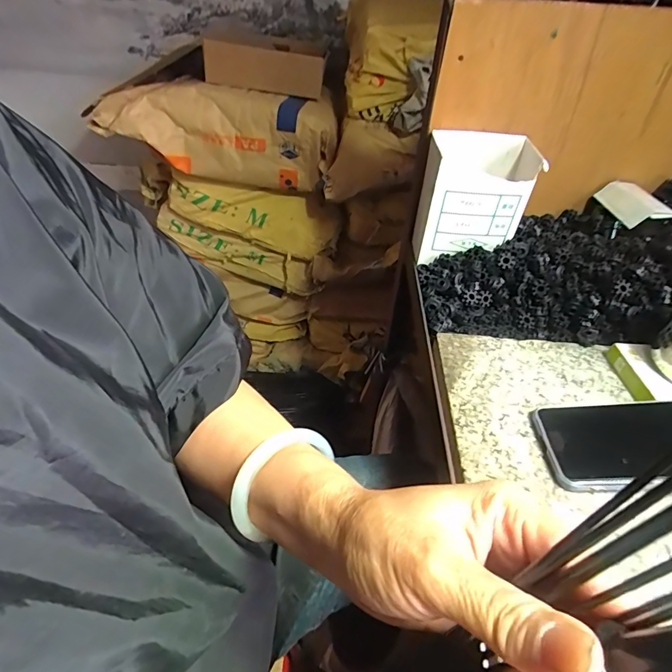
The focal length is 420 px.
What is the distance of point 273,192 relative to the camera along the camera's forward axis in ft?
3.431

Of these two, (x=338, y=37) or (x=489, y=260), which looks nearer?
(x=489, y=260)

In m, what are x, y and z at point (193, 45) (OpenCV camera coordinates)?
(-0.438, -0.893, 1.278)

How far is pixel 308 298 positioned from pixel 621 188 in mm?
831

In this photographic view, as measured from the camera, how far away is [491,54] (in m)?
0.435

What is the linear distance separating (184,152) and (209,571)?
96.5cm

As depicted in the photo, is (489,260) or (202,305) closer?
(202,305)

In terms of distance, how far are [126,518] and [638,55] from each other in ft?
2.060

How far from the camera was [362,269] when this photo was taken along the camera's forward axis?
1142mm

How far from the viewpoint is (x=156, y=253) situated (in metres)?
0.279

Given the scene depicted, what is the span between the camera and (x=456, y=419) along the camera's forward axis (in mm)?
355

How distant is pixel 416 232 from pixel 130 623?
50.7 cm

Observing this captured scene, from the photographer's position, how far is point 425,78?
0.815 metres

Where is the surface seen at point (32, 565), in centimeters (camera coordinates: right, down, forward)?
(-12.0, 9.1, 16.5)

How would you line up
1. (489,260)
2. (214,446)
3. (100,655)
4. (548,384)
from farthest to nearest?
(489,260), (548,384), (214,446), (100,655)

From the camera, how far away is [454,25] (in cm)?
43.3

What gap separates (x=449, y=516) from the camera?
0.161 m

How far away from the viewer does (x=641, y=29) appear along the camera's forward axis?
1.405ft

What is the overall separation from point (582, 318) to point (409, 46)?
73.2cm

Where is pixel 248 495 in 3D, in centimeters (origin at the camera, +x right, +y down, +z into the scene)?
(-4.9, 9.0, 23.3)

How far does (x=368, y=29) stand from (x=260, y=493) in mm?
1012

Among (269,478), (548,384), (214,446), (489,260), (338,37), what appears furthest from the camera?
(338,37)

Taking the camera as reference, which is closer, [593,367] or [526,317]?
[593,367]
